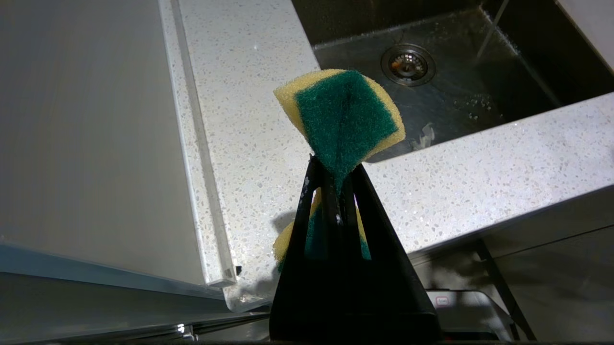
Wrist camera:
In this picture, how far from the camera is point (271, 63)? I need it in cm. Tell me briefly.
Estimated at 36.0 cm.
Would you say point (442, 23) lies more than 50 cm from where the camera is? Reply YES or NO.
YES
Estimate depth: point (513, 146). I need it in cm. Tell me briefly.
31.0 cm.
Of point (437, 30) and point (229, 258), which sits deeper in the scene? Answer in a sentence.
It would be point (437, 30).
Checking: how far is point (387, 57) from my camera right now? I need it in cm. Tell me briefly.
Somewhere near 66.5 cm.
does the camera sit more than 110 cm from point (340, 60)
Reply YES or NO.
NO
